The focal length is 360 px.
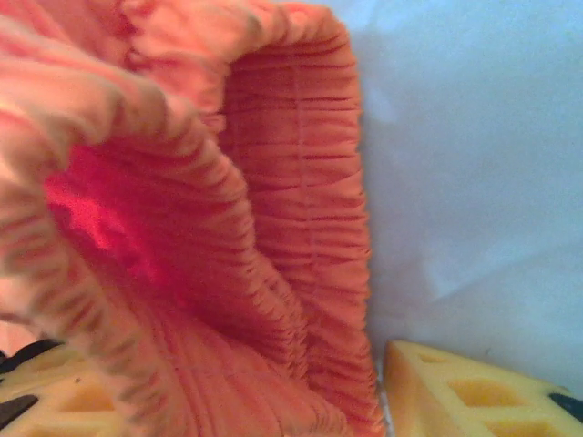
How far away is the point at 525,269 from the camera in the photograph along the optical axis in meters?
0.07

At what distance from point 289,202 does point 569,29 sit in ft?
0.19

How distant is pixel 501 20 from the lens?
0.206ft

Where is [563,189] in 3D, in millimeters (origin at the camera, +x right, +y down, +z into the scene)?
(49, -6, 64)

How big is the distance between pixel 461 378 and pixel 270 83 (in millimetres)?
71

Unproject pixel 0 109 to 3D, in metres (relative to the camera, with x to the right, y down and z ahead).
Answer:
(-0.030, -0.012, 0.036)

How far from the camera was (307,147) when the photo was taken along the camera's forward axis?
7.7 cm

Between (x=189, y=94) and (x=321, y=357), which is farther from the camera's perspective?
(x=321, y=357)

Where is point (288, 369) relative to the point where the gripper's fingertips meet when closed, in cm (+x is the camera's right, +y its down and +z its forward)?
(-0.1, -0.4, -1.7)

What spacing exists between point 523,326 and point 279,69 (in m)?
0.07

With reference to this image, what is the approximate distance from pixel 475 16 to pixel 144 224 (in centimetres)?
7.1

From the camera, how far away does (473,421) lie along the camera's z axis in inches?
2.21

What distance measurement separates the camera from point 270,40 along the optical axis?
0.06 meters

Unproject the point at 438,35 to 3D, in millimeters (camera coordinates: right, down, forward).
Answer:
(28, -36, 69)

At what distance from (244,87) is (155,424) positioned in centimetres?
6.3

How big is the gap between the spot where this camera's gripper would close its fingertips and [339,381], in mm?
14

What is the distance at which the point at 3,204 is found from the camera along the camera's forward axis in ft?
0.12

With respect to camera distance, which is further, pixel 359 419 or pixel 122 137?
pixel 359 419

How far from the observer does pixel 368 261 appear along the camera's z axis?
8.9cm

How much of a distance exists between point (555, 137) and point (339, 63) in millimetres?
42

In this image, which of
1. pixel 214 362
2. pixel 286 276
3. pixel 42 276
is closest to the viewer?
pixel 42 276

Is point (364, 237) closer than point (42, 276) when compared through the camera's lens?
No

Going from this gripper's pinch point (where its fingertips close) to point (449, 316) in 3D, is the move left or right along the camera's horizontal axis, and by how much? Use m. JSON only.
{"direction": "right", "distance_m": 0.035}

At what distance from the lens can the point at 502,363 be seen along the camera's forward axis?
78mm

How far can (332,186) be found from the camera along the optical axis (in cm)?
7.8

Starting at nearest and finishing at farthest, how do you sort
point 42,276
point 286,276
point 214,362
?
point 42,276 → point 214,362 → point 286,276
